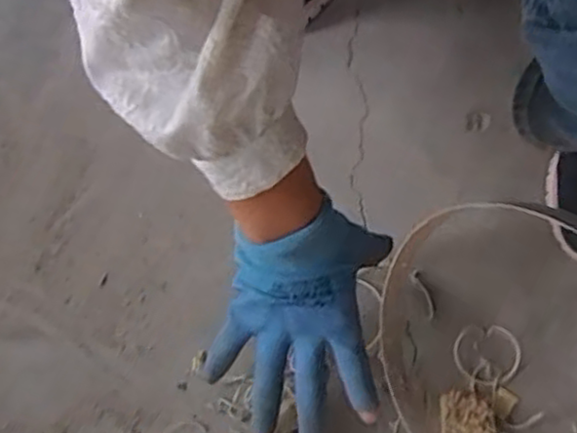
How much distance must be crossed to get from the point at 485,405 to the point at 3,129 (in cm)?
51.1

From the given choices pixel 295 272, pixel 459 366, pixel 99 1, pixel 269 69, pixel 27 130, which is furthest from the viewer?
pixel 27 130

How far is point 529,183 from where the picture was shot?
24.07 inches

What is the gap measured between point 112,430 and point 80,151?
0.26 m

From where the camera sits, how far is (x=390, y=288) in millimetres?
490

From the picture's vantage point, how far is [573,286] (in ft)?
1.89

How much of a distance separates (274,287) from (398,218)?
165 mm

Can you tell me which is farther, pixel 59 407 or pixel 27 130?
pixel 27 130

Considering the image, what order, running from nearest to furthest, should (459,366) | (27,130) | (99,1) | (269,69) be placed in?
(99,1) < (269,69) < (459,366) < (27,130)

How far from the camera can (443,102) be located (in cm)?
66.4

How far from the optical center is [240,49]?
366 mm

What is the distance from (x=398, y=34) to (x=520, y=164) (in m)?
0.19

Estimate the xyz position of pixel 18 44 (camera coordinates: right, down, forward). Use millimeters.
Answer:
(-282, -180, 745)

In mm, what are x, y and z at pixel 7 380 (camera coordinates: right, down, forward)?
(-231, 135, 596)

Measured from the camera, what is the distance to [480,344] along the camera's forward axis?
558 millimetres

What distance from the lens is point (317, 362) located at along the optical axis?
51.8cm

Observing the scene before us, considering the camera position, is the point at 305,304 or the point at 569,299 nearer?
the point at 305,304

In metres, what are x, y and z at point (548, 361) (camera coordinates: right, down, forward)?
(0.206, 0.114, 0.560)

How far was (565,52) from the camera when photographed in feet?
0.91

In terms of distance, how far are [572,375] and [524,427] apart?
0.192 feet

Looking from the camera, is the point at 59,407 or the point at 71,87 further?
the point at 71,87

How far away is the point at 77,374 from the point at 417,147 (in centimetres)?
35.2

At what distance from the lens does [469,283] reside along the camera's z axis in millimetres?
573
